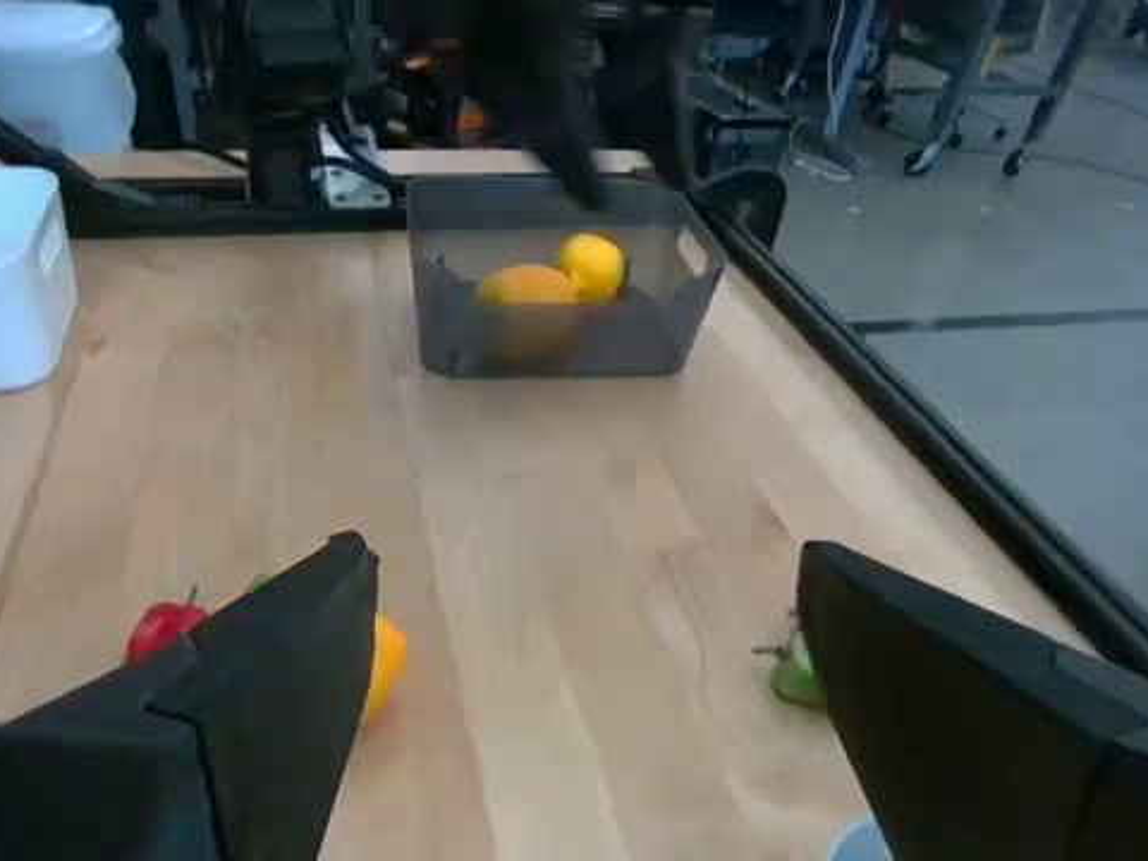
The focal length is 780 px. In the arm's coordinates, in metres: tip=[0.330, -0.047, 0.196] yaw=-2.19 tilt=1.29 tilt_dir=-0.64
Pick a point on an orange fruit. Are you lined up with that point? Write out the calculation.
Orange fruit: pixel (527, 285)
Where the gripper would land if lowered vertically: below the picture
Offset right in the picture ≈ -0.004 m
Offset up in the picture ≈ 0.367 m
Picture right, in the arm's axes = (cos(yaw), sin(yaw)) = (cos(-2.19), sin(-2.19)) = (-0.580, -0.814)
Picture up, in the arm's axes = (-sin(yaw), cos(yaw)) = (0.814, -0.580)
Move = offset right × picture right + offset up × picture up = -0.004 × (-0.580, -0.814) + 0.367 × (0.814, -0.580) = (0.301, -0.210) m
Target = tip + move = (0.330, -0.047) + (0.301, -0.210) = (0.631, -0.257) m
Length of the move = √(0.301² + (-0.210)²) = 0.367 m
Lined up (within 0.02 m)? 0.367 ≥ 0.02, so no
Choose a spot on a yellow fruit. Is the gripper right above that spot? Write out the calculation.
Yellow fruit: pixel (589, 259)
Where the gripper would land if lowered vertically: below the picture
Offset right in the picture ≈ 0.039 m
Offset up in the picture ≈ 0.417 m
Picture right, in the arm's axes = (cos(yaw), sin(yaw)) = (cos(-2.19), sin(-2.19)) = (-0.580, -0.814)
Picture up, in the arm's axes = (-sin(yaw), cos(yaw)) = (0.814, -0.580)
Move = offset right × picture right + offset up × picture up = 0.039 × (-0.580, -0.814) + 0.417 × (0.814, -0.580) = (0.317, -0.274) m
Target = tip + move = (0.330, -0.047) + (0.317, -0.274) = (0.647, -0.321) m
Length of the move = √(0.317² + (-0.274)²) = 0.419 m
Lined up (within 0.02 m)? 0.419 ≥ 0.02, so no
